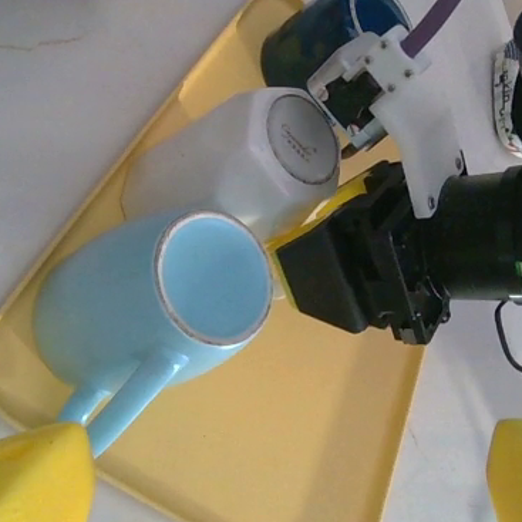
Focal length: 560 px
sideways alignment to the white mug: 1.9 centimetres to the left
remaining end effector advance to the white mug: 17.6 centimetres
